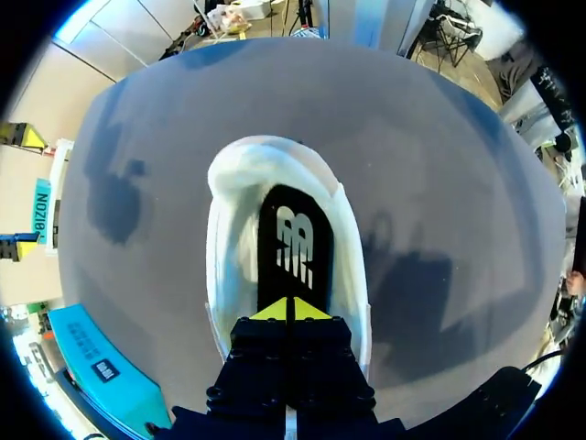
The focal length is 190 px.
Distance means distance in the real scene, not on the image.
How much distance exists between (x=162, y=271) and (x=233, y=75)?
0.277m

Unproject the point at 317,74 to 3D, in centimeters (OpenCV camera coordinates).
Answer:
(3.1, -18.3, 18.4)

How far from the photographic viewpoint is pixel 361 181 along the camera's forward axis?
17.4 cm

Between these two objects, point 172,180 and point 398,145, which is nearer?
point 398,145

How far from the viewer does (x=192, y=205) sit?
197 mm

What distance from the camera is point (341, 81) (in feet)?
0.590

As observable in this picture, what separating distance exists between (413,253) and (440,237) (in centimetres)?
4.0

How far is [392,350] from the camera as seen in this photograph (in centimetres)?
16.2

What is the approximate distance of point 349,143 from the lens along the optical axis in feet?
0.580

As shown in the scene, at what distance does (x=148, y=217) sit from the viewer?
0.206 metres

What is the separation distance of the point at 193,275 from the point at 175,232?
0.055 metres

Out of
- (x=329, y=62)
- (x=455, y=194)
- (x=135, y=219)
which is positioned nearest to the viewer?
(x=455, y=194)

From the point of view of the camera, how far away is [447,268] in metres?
0.157

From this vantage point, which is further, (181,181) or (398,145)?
(181,181)

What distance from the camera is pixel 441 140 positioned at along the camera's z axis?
162 mm

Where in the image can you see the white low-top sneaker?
[230, 238]

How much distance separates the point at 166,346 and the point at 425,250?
35.8cm

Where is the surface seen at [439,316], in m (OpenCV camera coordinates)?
(0.169, 0.106, 0.155)
